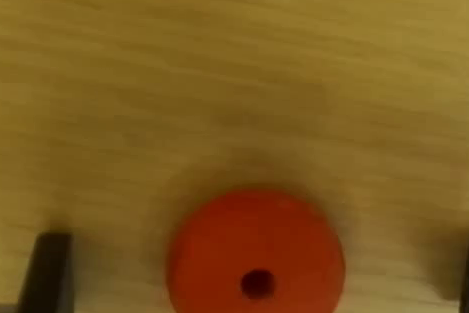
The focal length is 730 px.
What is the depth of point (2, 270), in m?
0.160
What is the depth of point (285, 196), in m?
0.151
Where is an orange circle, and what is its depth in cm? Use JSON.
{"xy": [256, 253], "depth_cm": 15.0}
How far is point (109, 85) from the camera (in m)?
0.145
